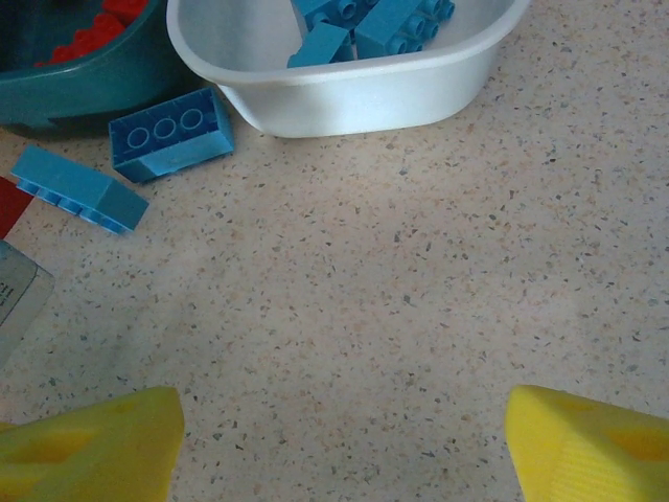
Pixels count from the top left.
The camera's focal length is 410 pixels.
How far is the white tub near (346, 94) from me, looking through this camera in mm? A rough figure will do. 182 millimeters
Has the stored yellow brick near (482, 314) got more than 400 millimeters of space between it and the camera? No stored yellow brick in view
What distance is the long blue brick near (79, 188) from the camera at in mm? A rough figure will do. 209 millimeters
